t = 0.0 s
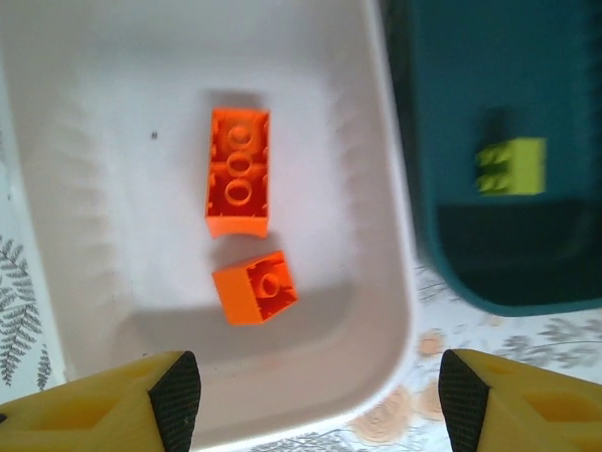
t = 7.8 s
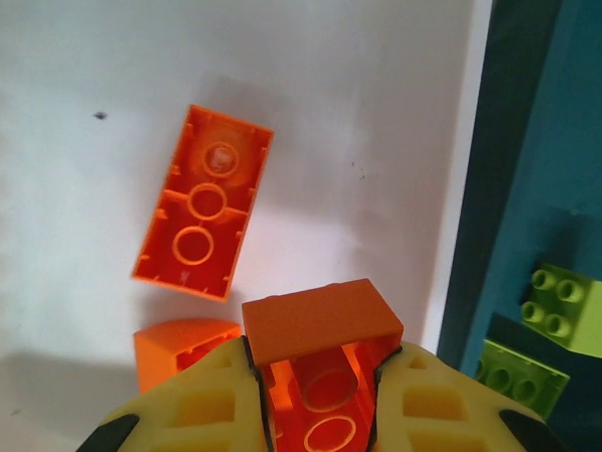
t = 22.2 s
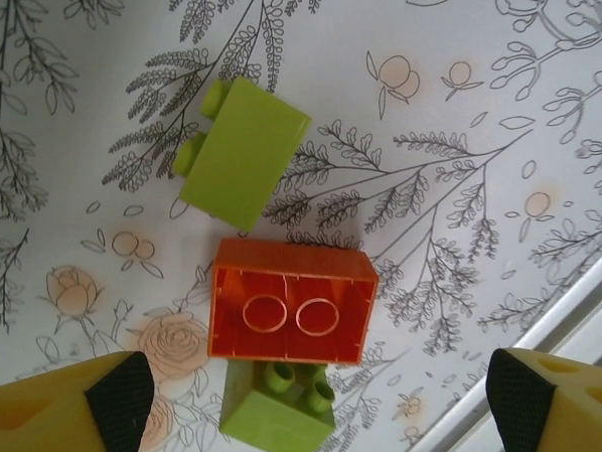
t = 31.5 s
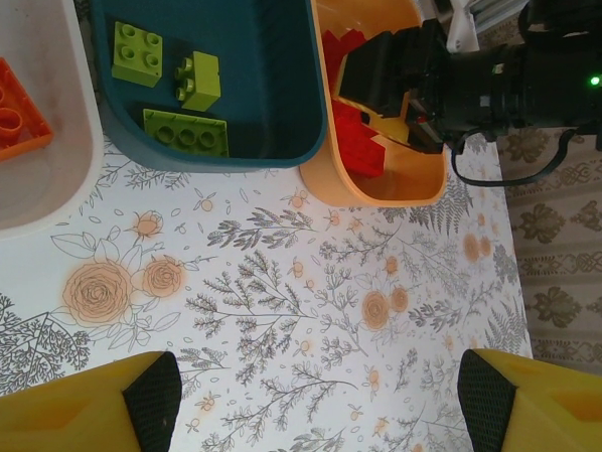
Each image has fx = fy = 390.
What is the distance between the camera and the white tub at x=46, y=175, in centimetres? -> 24.3
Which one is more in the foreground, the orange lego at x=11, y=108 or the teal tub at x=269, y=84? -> orange lego
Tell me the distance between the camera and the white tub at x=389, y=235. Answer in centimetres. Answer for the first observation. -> 19.0
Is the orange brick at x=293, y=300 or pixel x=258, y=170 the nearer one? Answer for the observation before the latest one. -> pixel x=258, y=170
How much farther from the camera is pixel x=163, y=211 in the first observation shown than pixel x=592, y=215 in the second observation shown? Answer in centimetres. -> 4.2
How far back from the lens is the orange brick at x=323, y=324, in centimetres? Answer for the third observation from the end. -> 8.2
